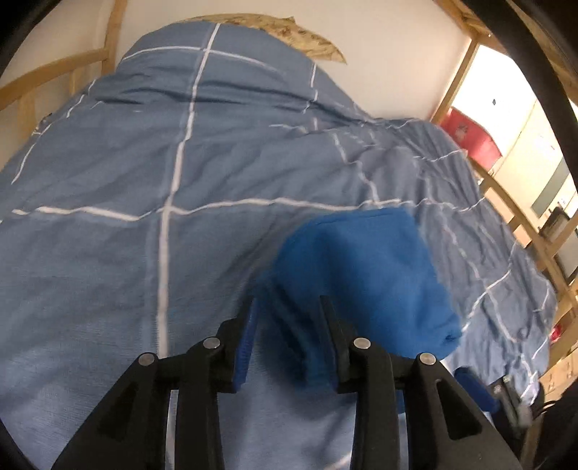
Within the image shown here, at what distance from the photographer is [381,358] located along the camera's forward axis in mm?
68

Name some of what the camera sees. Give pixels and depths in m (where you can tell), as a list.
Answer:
- pants (365,267): 0.135 m
- red box (469,137)

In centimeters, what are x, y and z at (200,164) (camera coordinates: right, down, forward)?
(-11.6, -11.1, 27.1)

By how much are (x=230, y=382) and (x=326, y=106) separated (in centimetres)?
74.9

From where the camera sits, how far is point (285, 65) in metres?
0.460

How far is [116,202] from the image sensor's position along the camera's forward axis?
0.628 ft

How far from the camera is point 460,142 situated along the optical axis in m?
1.015

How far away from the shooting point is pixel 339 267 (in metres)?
0.137

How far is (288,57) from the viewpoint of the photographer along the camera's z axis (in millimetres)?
455

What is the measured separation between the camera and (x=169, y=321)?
0.161 m

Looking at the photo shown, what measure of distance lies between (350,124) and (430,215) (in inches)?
17.87

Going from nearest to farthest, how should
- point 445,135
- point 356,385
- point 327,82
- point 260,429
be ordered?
point 356,385 < point 260,429 < point 327,82 < point 445,135

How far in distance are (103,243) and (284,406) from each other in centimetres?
22.0

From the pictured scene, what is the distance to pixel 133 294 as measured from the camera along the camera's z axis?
15.7cm

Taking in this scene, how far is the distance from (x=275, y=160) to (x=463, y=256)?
48.6 centimetres

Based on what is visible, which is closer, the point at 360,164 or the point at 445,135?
the point at 360,164

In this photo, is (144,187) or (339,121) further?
(339,121)

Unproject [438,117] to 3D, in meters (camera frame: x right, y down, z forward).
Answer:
(1.026, -0.867, 1.043)
